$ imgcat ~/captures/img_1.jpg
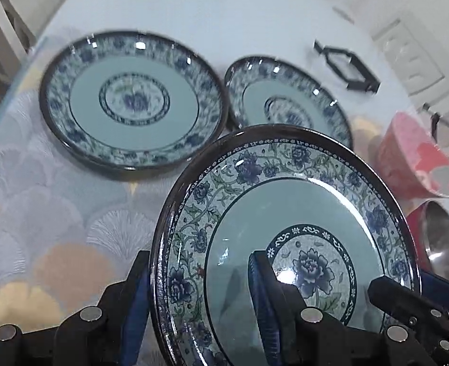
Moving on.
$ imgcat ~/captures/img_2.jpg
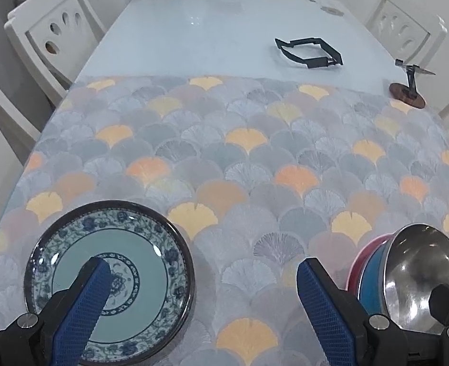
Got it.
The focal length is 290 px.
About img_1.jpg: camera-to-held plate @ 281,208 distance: 154 millimetres.
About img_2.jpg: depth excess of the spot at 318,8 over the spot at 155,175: 483 millimetres.
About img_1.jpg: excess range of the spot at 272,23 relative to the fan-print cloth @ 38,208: 313 millimetres.
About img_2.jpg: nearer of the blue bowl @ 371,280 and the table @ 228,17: The blue bowl.
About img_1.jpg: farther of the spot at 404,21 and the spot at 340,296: The spot at 404,21.
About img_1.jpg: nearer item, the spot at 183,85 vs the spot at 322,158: The spot at 322,158.
